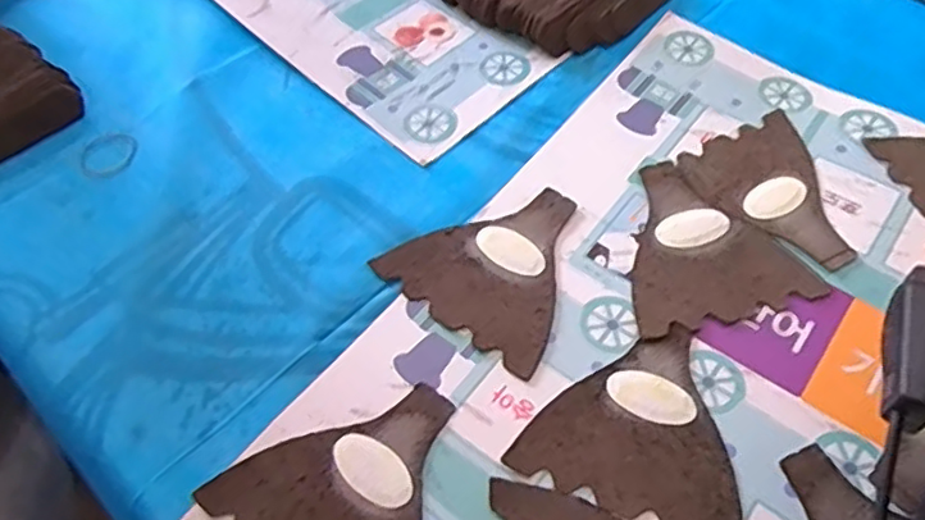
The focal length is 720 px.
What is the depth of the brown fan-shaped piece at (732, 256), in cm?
47.8
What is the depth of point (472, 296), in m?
0.473
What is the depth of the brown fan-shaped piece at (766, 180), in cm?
50.0
